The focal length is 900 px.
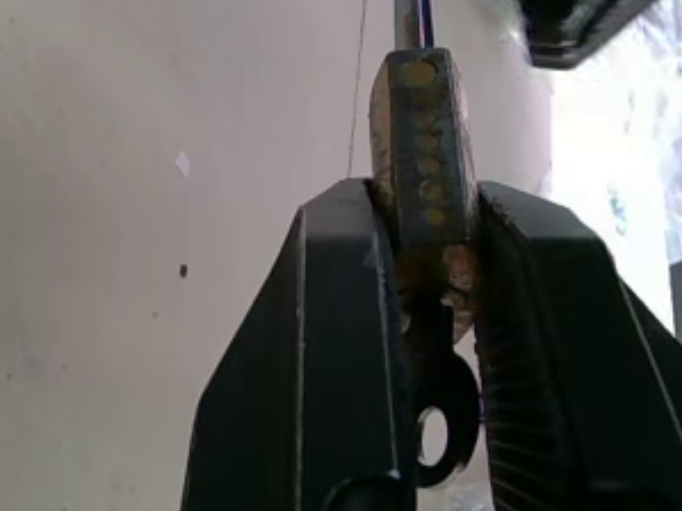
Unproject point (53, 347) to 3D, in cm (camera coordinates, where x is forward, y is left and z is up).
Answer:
(17.0, 5.4, -1.7)

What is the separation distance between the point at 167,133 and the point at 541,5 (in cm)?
12.8

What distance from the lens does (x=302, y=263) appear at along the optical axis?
0.080 m

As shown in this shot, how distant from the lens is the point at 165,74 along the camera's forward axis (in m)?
0.212

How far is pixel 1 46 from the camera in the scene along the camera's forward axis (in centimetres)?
16.0

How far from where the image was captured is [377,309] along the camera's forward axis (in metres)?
0.072

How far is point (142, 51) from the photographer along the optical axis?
20.3 centimetres

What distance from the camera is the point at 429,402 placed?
8.9cm

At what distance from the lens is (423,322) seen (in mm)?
91

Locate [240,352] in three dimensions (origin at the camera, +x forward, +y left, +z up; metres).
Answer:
(0.072, 0.008, -0.008)

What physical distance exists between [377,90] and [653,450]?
5.3 cm

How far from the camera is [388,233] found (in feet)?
0.288

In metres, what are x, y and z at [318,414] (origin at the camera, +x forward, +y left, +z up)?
(0.063, 0.002, -0.011)

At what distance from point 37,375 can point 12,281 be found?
18mm

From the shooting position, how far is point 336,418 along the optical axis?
0.208 ft
